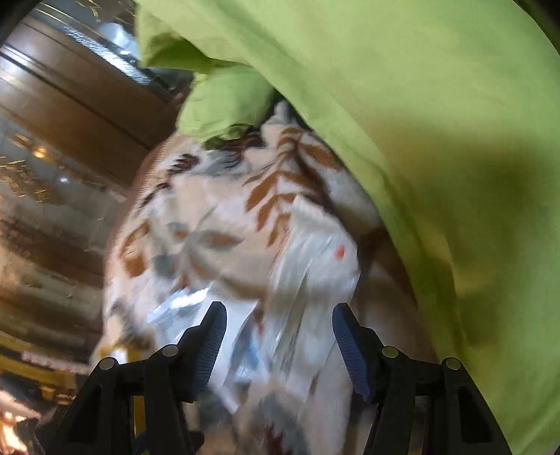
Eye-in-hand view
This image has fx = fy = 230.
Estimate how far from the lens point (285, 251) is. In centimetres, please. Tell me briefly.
The camera is separated from point (285, 251) by 14.1 cm.
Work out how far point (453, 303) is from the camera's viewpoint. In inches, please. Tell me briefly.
Measured from the camera, point (453, 303) is 3.4 in away.
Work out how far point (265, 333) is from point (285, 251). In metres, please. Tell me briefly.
distance from point (265, 333) to point (285, 251) is roughly 0.055 m
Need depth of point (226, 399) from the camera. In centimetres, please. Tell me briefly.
In camera coordinates, point (226, 399) has a depth of 15.4 cm.
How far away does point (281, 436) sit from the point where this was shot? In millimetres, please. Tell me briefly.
Point (281, 436) is at a depth of 121 mm.
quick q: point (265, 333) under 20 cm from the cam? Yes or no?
yes
